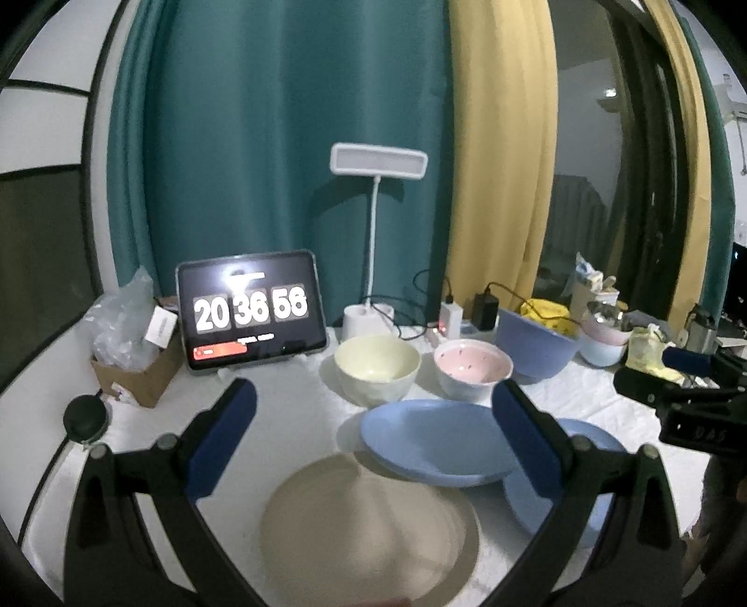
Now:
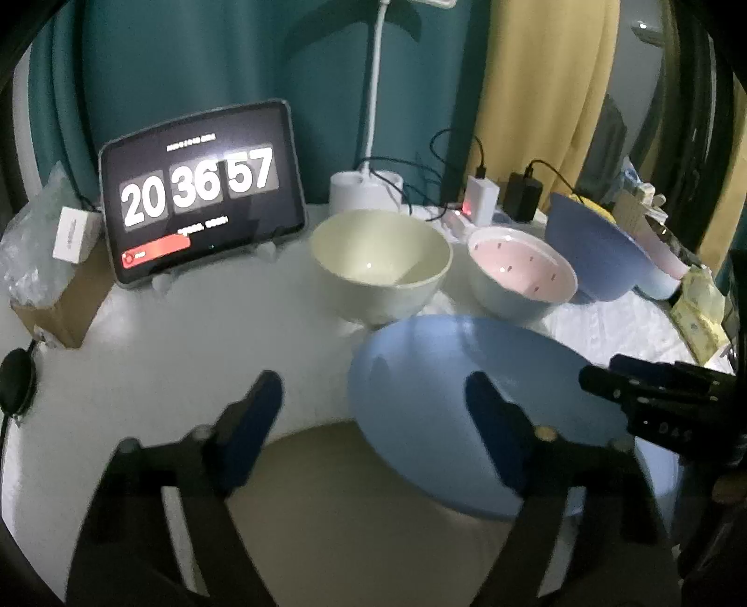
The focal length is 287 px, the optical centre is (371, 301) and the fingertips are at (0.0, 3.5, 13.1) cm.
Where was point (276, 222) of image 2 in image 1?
[306, 339]
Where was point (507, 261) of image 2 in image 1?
[467, 362]
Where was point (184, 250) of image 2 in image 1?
[241, 354]
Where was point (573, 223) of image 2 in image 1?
[512, 329]
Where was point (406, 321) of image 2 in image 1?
[393, 403]
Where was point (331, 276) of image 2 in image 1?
[347, 376]
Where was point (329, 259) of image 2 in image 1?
[343, 365]
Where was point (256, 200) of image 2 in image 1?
[293, 324]
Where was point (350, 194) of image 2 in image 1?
[357, 321]
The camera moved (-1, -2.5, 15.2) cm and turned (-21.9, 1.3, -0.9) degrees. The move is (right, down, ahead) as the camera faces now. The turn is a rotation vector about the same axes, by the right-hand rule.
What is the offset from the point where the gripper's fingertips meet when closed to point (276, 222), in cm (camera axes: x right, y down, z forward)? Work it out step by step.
In image 1: (306, 339)
Lens distortion: too large to triangulate
Depth by eye ≈ 30.9 cm
Right of the camera ≈ -11.0 cm
Down from the camera ≈ -9.1 cm
From the fingertips = (right, down, depth) − fingertips = (-11.0, -9.1, 30.9) − (0.0, 3.5, 13.1) = (-11.0, -12.6, 17.8) cm
Between the fingers? no
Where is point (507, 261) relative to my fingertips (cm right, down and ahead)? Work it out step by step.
In image 1: (467, 362)
Lens distortion: too large to triangulate
Depth by eye ≈ 30.1 cm
Right of the camera ≈ 15.6 cm
Down from the camera ≈ -4.5 cm
From the fingertips = (right, down, depth) − fingertips = (15.6, -4.5, 30.1) − (0.0, 3.5, 13.1) = (15.6, -8.0, 17.0) cm
Between the fingers? no
